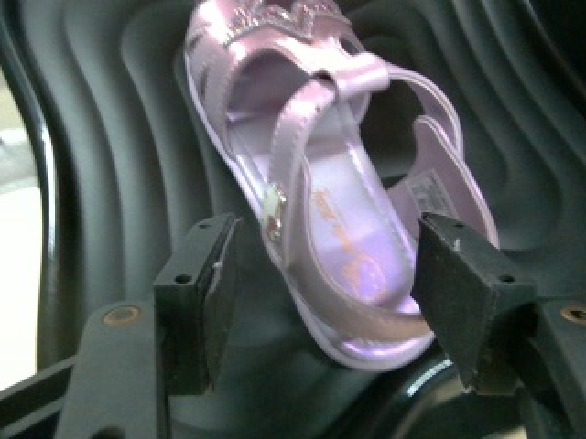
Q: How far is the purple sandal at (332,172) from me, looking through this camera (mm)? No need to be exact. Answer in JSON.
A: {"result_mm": 153}
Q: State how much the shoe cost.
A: Can't tell from the photo.
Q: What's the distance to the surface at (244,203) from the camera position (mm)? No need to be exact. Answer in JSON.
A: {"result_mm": 172}
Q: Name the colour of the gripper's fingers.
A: Black.
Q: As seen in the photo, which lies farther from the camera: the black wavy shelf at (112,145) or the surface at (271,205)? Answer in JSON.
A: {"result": "black wavy shelf at (112,145)"}
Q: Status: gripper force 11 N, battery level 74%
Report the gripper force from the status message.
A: 11 N.
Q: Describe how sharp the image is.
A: Slightly soft and blurry.
